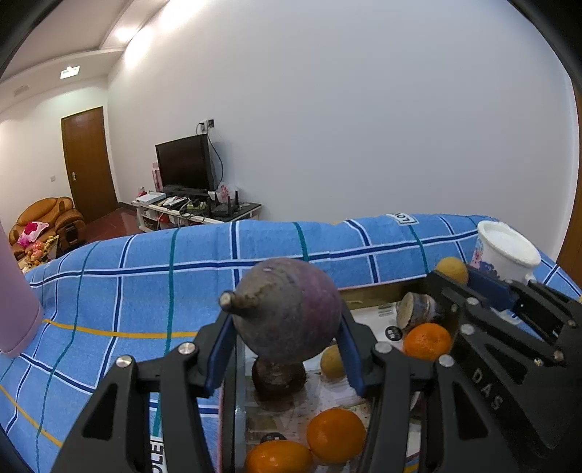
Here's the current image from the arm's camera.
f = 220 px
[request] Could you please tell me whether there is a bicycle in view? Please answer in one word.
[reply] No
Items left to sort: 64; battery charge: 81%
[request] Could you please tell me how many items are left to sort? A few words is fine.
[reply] 64 items
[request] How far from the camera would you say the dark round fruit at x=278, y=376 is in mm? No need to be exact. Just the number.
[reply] 139
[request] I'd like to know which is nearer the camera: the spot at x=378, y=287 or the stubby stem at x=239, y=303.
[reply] stubby stem
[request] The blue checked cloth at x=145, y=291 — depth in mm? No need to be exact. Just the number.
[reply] 223
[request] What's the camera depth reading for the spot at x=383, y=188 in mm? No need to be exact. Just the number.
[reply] 1056
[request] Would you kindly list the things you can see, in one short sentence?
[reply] There is a black gripper, a round purple-brown item, a box of round produce, a blue checked cloth, a white patterned container, a screen on a stand, an armchair and a door.
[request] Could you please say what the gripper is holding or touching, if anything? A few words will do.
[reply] A round purple-brown item with a stem
